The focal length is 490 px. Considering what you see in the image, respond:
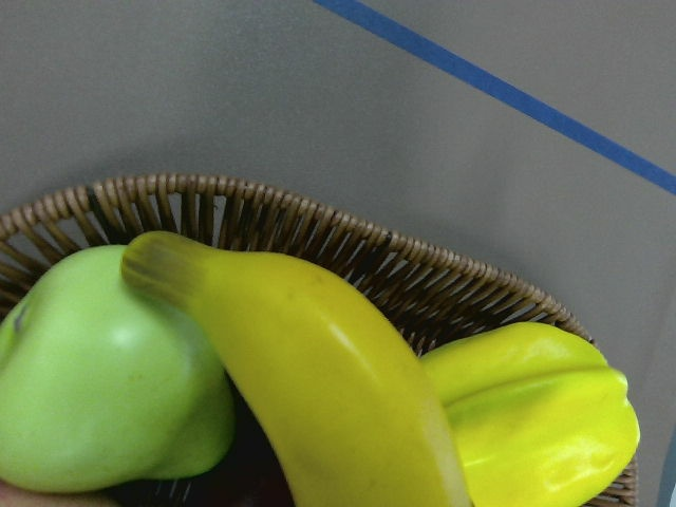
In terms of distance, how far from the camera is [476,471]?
0.165 m

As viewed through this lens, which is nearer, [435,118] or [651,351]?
[435,118]

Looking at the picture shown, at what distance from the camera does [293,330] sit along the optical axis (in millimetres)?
102

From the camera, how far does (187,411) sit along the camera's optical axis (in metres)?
0.136

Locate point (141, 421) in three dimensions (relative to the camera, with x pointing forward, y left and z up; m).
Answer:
(0.132, 0.053, -0.046)

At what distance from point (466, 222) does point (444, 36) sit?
0.090m

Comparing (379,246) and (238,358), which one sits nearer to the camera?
(238,358)

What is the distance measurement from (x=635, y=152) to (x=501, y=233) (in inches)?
3.84

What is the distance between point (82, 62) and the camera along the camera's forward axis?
18.9 centimetres

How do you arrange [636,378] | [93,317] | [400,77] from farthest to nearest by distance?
1. [636,378]
2. [400,77]
3. [93,317]

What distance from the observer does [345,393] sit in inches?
3.85

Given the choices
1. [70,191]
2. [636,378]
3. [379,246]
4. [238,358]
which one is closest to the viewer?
[238,358]

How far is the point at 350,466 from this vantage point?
0.098 metres

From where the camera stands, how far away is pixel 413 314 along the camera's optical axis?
0.714ft

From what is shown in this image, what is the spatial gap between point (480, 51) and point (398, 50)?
0.044 m

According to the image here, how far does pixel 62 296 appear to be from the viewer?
0.441 ft

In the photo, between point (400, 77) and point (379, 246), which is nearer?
point (379, 246)

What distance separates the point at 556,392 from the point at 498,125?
0.440 feet

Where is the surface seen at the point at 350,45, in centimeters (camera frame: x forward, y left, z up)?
(22.0, -0.5, 9.3)

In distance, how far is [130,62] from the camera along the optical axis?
0.194 meters

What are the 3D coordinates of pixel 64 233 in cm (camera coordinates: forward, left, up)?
(16.2, 9.1, 0.6)
